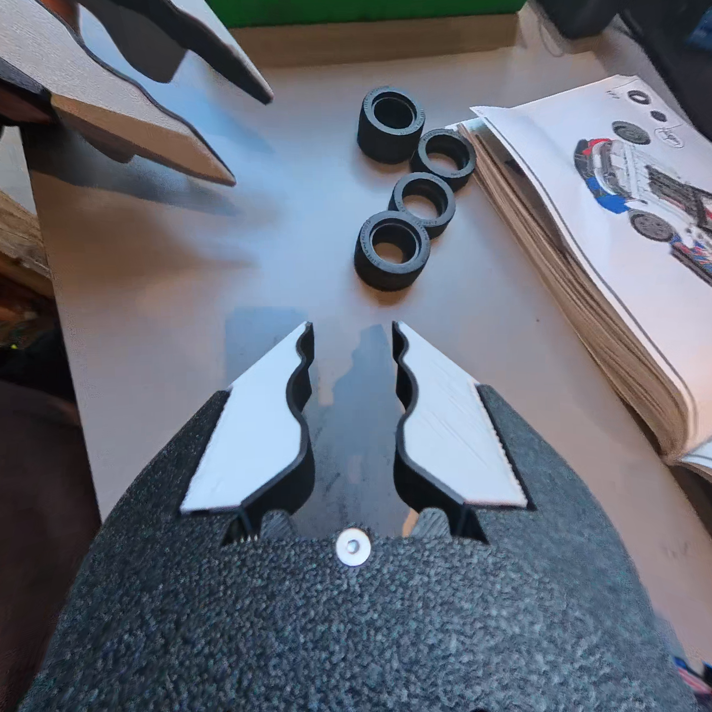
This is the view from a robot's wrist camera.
distance from camera to point 567,190 - 190mm.
farthest of point 523,268 and point 277,455 - Point 523,268.
camera-to-point 34,541 distance - 131mm.
